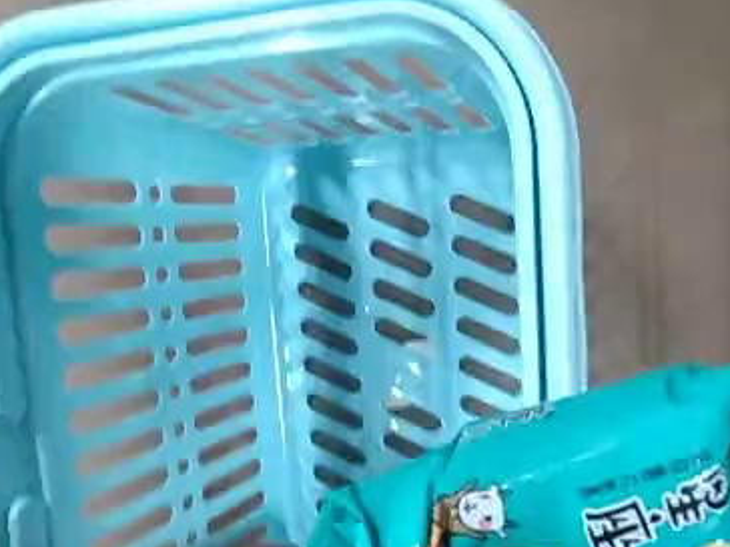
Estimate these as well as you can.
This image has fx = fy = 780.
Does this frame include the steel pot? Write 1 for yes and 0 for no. 0
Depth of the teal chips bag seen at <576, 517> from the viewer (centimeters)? 12.8 centimeters
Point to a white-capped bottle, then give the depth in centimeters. I can't answer that: there isn't a white-capped bottle in the photo.
